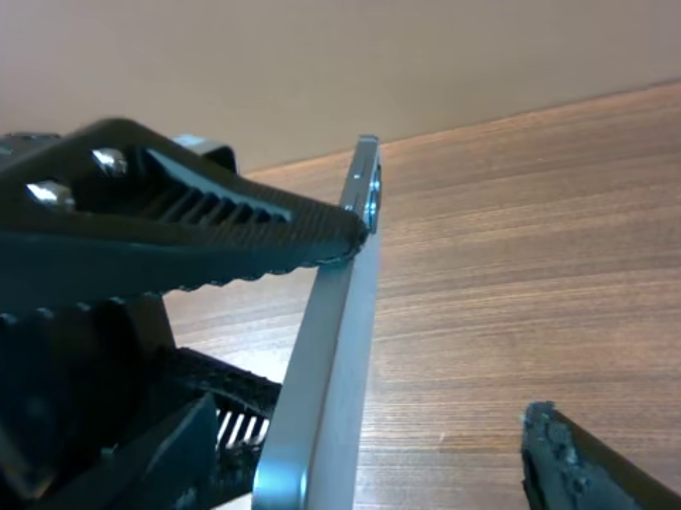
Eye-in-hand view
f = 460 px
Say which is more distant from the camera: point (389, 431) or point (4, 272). point (389, 431)
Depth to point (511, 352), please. approximately 40.9 cm
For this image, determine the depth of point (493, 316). approximately 43.5 cm
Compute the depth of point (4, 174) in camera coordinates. approximately 9.0 cm
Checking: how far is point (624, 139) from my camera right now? approximately 47.7 cm
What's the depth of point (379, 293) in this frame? approximately 50.0 cm
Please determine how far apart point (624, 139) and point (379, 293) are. approximately 31.5 cm
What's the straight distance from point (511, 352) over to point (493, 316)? approximately 3.9 cm
